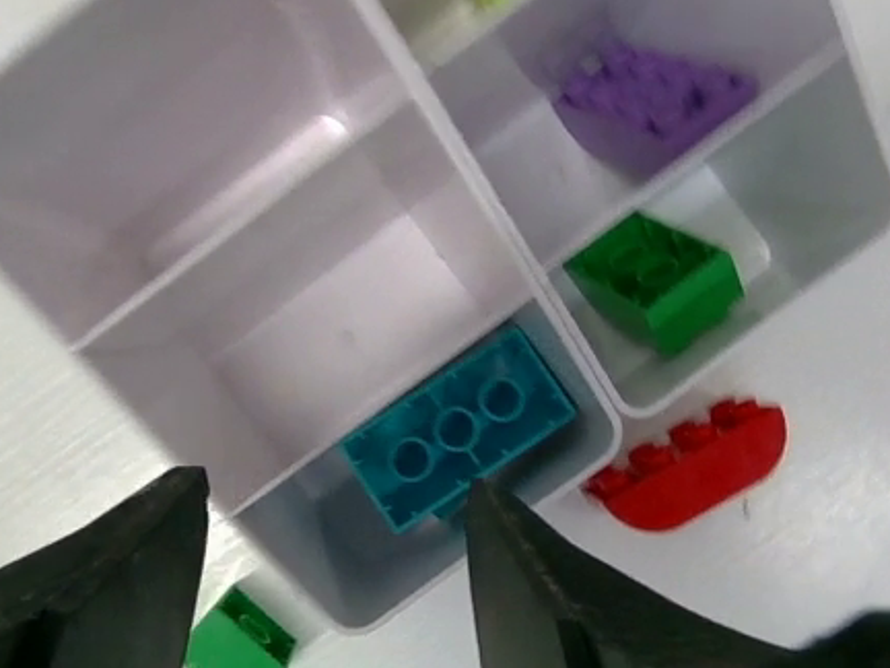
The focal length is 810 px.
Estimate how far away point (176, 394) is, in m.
0.220
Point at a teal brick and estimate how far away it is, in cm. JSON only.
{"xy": [456, 423], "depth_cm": 23.8}
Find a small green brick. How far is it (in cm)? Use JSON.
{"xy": [240, 646], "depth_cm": 25.9}
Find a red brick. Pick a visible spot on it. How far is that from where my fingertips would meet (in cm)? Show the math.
Where the fingertips would meet: at (331, 493), depth ≈ 14.9 cm
Red brick: at (691, 464), depth ≈ 25.3 cm
Ahead = object depth - fingertip depth = 25.3 - 14.9 = 10.4 cm
Right of the fingertips ≈ 10.9 cm
Down from the fingertips ≈ 0.3 cm
Distance = √(ahead² + right² + down²) = √(10.4² + 10.9² + 0.3²) = 15.1 cm
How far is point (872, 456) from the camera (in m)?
0.281
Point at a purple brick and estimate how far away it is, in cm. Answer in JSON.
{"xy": [649, 95], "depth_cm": 24.2}
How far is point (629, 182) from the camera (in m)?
0.275
